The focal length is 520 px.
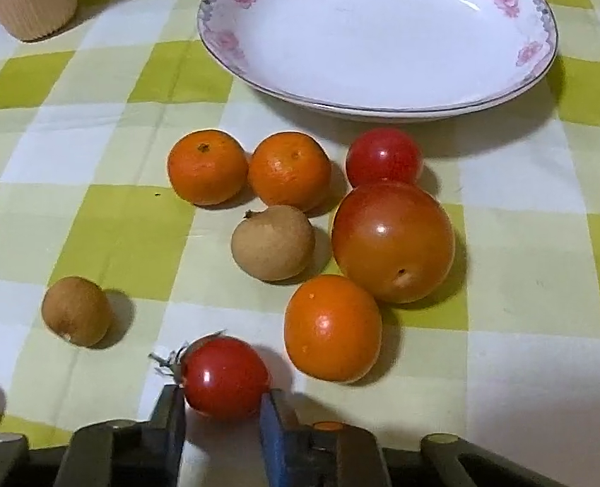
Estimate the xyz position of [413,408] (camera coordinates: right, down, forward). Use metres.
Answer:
(0.038, 0.053, 0.164)

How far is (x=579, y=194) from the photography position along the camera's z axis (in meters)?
0.207

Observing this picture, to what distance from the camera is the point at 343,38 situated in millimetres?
267

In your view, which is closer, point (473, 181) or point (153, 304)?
point (153, 304)

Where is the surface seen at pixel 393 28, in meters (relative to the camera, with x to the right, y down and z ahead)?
(0.053, -0.116, 0.268)

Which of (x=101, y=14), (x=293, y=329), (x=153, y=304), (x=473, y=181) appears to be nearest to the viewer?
(x=293, y=329)

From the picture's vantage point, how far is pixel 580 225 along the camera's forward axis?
0.198 metres

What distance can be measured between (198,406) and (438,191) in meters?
0.132

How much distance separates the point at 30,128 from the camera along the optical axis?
0.839ft

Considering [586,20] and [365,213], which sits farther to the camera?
[586,20]

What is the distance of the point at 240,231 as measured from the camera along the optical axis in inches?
7.26

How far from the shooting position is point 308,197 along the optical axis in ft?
0.657

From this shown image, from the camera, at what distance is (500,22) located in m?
0.256

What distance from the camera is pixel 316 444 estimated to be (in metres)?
0.102

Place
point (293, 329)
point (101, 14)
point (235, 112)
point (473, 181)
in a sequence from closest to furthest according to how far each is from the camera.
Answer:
point (293, 329) → point (473, 181) → point (235, 112) → point (101, 14)

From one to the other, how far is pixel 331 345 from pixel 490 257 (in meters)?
0.079

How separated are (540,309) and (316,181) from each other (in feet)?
0.318

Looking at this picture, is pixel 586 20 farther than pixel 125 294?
Yes

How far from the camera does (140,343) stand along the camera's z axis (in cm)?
18.2

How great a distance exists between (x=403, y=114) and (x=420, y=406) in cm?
10.4

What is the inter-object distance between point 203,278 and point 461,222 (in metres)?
0.104

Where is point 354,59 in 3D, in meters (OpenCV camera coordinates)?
(0.029, -0.092, 0.256)

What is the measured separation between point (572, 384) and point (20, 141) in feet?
0.916
